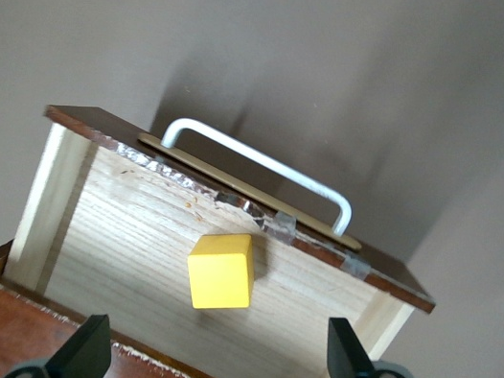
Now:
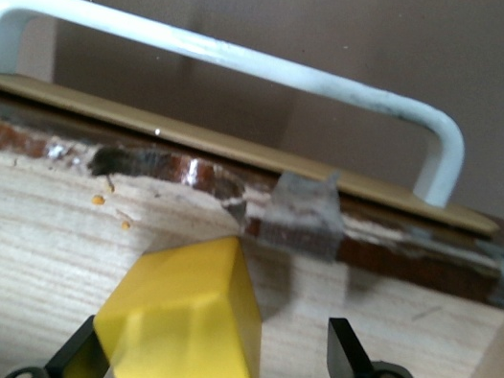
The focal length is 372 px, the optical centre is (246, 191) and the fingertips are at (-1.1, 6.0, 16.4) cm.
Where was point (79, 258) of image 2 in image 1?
[169, 231]
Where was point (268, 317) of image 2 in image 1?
[258, 278]
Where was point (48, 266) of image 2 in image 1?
[152, 233]
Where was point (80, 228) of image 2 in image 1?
[174, 217]
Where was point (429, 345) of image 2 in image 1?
[335, 306]
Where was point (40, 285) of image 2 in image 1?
[145, 242]
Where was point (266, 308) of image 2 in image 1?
[258, 273]
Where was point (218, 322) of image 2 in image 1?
[240, 266]
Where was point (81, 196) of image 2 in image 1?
[180, 202]
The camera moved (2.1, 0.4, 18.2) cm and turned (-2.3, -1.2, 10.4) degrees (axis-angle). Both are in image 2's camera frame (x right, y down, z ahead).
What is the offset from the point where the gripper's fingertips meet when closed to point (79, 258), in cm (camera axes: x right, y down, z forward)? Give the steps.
Match in image 1: (169, 231)
Lens distortion: small
Corrected for the turn = (169, 231) rotated by (2.3, 1.2, -10.4) degrees = (184, 228)
Shift in x = 184 - 79 = 105 px
Pixels from centre = 184 - 246 = -62 px
Depth = (focal length * move right - pixels from centre * move ahead) / shift = (372 * 2.1 - (-62) * 18.2) / 105 = (781.2 - (-1128.4)) / 105 = 1909.6 / 105 = 18.2 cm
Right of the camera = (x - centre x) * depth / focal length = (79 - 246) * 18.2 / 372 = -8.2 cm
Down from the camera = (y - centre y) * depth / focal length = (258 - 191) * 18.2 / 372 = 3.3 cm
Offset = (right, down, depth) - fingertips = (-8.2, 3.3, 18.2) - (-1.1, 6.0, 16.4) = (-7.1, -2.7, 1.8) cm
If I closed now, would that point be between the fingertips? no
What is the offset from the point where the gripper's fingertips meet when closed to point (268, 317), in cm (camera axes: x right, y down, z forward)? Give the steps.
Match in image 1: (258, 278)
Lens distortion: small
Corrected for the turn = (258, 278) rotated by (2.3, 1.2, -10.4) degrees = (280, 258)
Shift in y = 258 - 317 = -59 px
Pixels from centre = 258 - 191 = 67 px
Depth = (focal length * move down - pixels from centre * move ahead) / shift = (372 * 0.4 - 67 * 18.2) / (-59) = (148.8 - 1219.4) / (-59) = -1070.6 / (-59) = 18.1 cm
Right of the camera = (x - centre x) * depth / focal length = (268 - 246) * 18.1 / 372 = 1.1 cm
Down from the camera = (y - centre y) * depth / focal length = (317 - 191) * 18.1 / 372 = 6.1 cm
Offset = (right, down, depth) - fingertips = (1.1, 6.1, 18.1) - (-1.1, 6.0, 16.4) = (2.2, 0.1, 1.7) cm
If I closed now, would that point be between the fingertips? no
